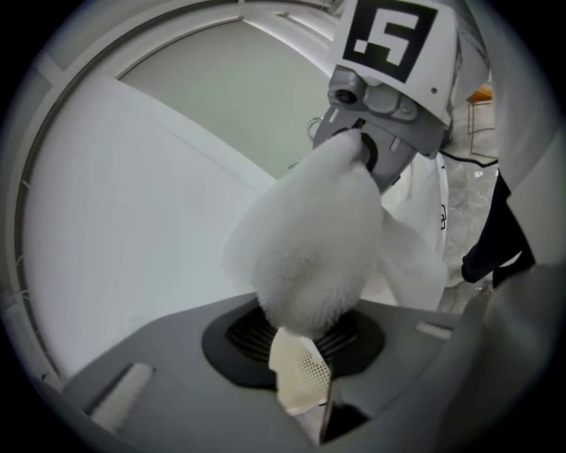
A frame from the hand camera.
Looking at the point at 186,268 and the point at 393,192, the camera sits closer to the point at 393,192.
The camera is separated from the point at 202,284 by 0.471 meters.
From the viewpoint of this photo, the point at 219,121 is 0.581 meters away.
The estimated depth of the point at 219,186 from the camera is 0.478 meters.
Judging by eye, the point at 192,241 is 0.452 meters from the camera.
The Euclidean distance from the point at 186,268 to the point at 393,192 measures 0.750 meters.
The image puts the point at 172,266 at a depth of 0.426 meters.
